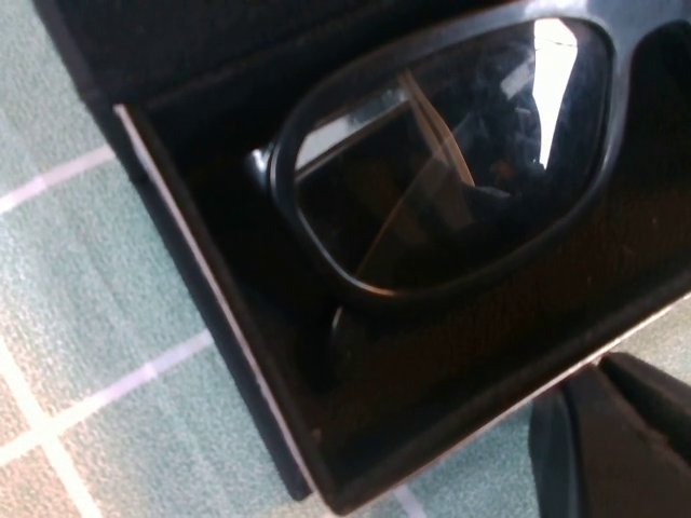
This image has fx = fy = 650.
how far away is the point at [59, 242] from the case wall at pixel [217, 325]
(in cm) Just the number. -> 3.2
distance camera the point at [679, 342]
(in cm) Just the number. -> 12.6
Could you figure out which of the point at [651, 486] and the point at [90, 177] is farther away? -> point at [90, 177]
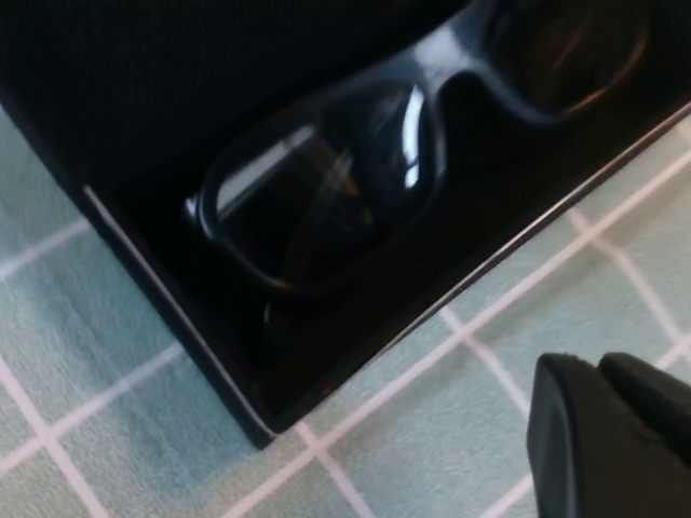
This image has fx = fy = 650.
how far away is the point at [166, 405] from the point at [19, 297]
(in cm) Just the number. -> 4.3
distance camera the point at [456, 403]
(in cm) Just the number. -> 15.9
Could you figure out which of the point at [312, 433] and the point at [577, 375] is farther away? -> point at [312, 433]
